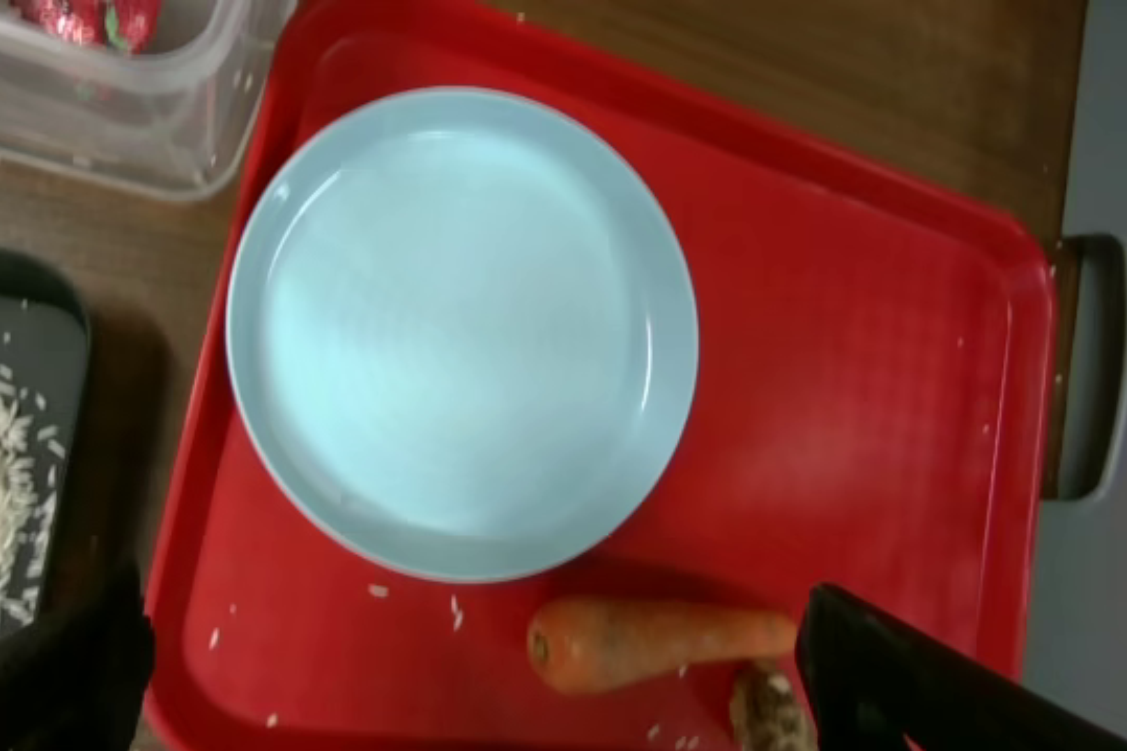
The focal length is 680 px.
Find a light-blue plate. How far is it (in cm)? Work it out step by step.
Pixel: (458, 325)
Opposite edges: (462, 88), (462, 582)
Size in the image = 582 − 88 = 494 px
Actual size ≈ 18.8 cm
Depth = focal length × actual size ÷ size in the image = 680 × 18.8 ÷ 494 = 25.9 cm
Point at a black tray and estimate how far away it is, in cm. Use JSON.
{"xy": [63, 333], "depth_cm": 23.2}
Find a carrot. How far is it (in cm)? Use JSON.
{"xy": [655, 643], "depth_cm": 25.9}
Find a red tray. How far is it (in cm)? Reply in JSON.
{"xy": [852, 377], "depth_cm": 33.2}
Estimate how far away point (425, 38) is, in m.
0.275
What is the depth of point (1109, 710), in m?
0.322
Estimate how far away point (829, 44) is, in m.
0.341
